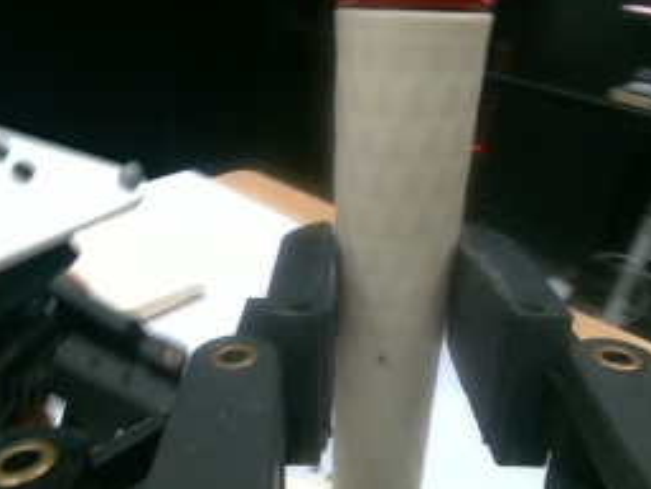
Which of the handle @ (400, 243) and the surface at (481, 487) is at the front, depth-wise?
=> Closer: the handle @ (400, 243)
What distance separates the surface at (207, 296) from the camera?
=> 48.1cm from the camera.
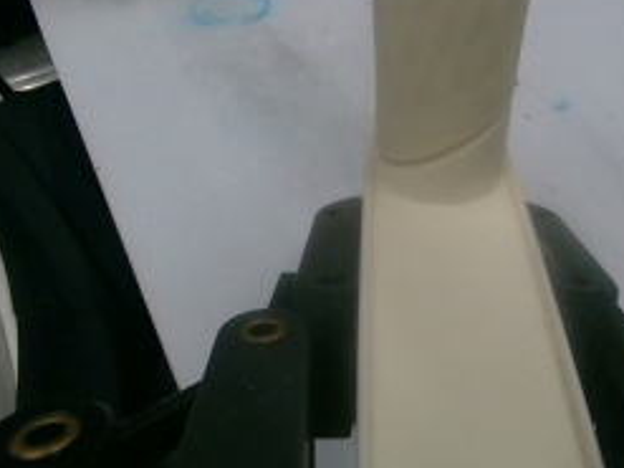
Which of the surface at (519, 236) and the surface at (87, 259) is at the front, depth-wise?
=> Closer: the surface at (519, 236)
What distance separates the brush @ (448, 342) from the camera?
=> 7.5cm from the camera.
